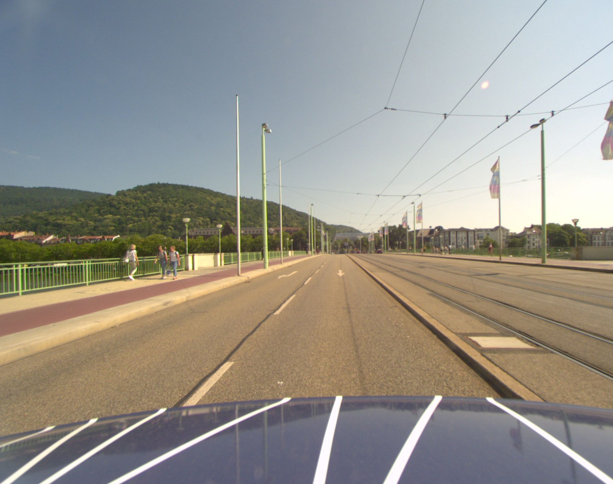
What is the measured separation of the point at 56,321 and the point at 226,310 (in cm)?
367

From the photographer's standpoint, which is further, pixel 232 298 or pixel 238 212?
pixel 238 212

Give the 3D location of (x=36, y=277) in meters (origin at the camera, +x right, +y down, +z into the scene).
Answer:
(-8.90, 1.22, 10.92)

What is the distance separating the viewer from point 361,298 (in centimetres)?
947

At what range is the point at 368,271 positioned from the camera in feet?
60.3

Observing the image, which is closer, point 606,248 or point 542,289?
point 542,289

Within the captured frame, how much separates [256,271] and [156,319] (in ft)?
41.8

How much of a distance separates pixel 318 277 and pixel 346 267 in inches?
278

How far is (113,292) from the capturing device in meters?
11.9

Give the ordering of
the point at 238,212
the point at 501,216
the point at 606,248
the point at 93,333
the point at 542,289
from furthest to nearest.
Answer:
the point at 501,216
the point at 606,248
the point at 238,212
the point at 542,289
the point at 93,333

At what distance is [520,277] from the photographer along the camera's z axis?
13.5 m

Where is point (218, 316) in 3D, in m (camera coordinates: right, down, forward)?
(-2.23, 1.95, 7.88)

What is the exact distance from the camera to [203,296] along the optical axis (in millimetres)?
10946

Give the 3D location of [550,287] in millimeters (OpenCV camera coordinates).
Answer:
(8597, 1607, 9323)

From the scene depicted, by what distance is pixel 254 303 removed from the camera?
9642 millimetres

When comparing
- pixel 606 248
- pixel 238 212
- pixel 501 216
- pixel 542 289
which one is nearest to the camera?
pixel 542 289

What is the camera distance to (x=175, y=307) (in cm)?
923

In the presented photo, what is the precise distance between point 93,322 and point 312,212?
5468 cm

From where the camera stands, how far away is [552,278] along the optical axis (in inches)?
506

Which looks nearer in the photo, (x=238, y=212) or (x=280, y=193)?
(x=238, y=212)

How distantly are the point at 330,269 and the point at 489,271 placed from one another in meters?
10.9

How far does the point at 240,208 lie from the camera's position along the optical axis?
54.4 feet

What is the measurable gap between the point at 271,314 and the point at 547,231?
2253 cm
